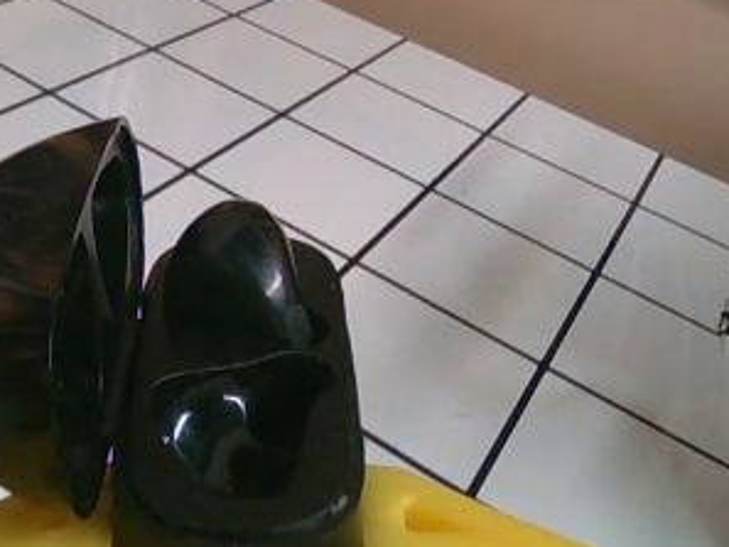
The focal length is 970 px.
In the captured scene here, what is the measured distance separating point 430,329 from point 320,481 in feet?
1.269

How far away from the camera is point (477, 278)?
0.505 m

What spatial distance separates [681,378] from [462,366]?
0.375ft

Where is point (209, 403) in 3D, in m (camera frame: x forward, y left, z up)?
(0.080, 0.013, -0.011)

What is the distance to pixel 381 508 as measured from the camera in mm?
81

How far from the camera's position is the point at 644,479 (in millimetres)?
425

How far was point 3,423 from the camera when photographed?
67mm

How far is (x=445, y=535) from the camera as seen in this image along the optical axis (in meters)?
0.078

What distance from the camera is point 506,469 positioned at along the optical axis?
0.405 meters

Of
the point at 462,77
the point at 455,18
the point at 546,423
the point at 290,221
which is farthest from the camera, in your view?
the point at 455,18

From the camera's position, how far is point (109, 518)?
0.251 ft

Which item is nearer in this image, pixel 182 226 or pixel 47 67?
pixel 182 226

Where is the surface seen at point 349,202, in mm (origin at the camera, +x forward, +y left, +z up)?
(527, 9, 39)

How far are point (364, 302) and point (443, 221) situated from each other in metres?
0.098

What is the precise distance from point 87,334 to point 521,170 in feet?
1.833

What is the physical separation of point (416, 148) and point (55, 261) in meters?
0.537

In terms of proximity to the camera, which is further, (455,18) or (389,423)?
(455,18)

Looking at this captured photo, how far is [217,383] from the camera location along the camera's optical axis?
0.081 metres

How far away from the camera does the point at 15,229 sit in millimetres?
75

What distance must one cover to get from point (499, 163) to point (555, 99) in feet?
0.611

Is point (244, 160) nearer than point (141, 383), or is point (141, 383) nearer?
point (141, 383)

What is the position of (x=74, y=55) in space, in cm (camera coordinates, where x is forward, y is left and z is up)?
(57.0, 17.7, 13.3)

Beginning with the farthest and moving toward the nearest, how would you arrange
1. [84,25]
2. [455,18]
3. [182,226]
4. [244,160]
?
[455,18]
[84,25]
[244,160]
[182,226]
